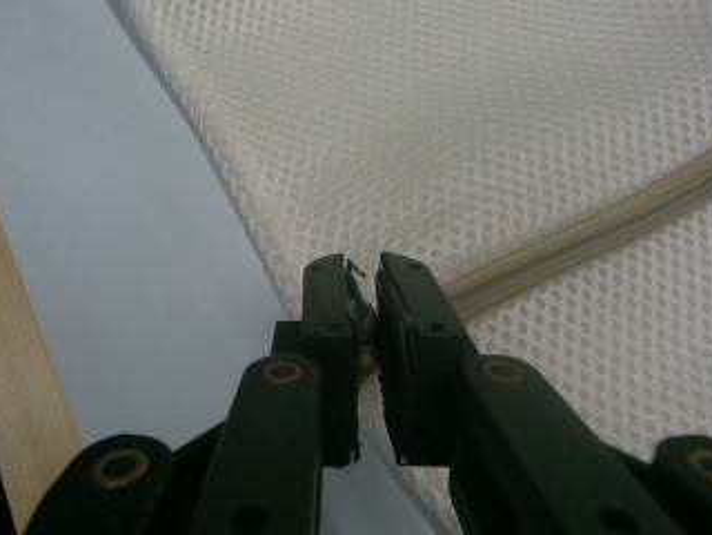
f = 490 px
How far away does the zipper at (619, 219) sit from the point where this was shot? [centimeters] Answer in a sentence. The zipper at (619, 219) appears at a camera distance of 13.5 centimetres.
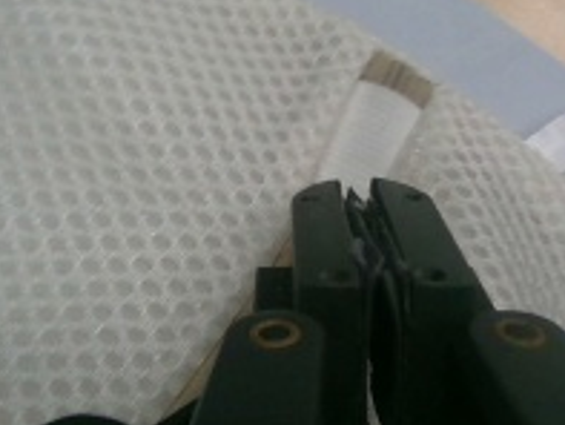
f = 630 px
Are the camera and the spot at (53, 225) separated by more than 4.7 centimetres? Yep
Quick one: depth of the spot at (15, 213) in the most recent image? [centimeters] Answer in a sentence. Measured from the camera, the spot at (15, 213) in the most recent image is 8.5 centimetres away.
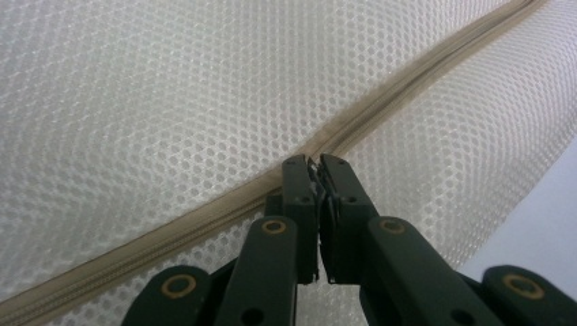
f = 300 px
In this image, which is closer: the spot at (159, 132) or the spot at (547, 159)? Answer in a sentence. Of the spot at (159, 132) and the spot at (547, 159), the camera is closer to the spot at (159, 132).
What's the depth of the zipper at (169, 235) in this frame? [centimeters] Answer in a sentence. Seen from the camera, the zipper at (169, 235) lies at a depth of 8.4 centimetres.
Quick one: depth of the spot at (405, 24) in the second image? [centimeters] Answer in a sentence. In camera coordinates, the spot at (405, 24) in the second image has a depth of 13.5 centimetres.
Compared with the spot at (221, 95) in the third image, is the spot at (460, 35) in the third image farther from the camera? Yep
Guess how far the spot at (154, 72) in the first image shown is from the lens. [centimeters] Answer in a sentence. The z-distance from the camera to the spot at (154, 72) in the first image shown is 16.6 centimetres.
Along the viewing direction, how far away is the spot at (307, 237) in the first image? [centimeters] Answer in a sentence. The scene depth at the spot at (307, 237) in the first image is 12.4 centimetres.
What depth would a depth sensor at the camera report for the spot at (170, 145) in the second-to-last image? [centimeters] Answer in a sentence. From the look of it, the spot at (170, 145) in the second-to-last image is 9.4 centimetres from the camera.
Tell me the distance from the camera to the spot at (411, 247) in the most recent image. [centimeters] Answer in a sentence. The scene depth at the spot at (411, 247) in the most recent image is 6.0 centimetres.
